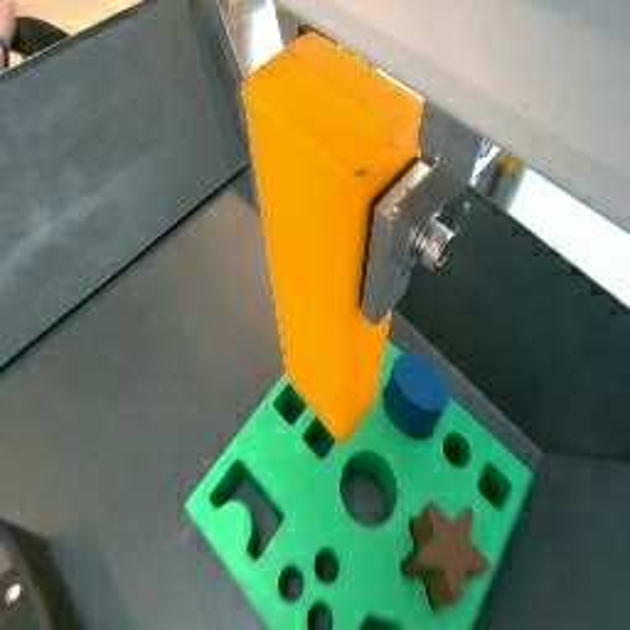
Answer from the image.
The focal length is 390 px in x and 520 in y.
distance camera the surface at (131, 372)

approx. 17.8 inches

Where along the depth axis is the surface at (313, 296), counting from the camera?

approx. 6.3 inches

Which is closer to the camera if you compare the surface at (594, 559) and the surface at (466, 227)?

the surface at (594, 559)

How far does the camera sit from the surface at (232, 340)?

approx. 18.6 inches

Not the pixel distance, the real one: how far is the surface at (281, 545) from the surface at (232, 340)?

approx. 7.9 inches

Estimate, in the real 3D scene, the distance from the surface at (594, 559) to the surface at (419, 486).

approx. 5.7 inches

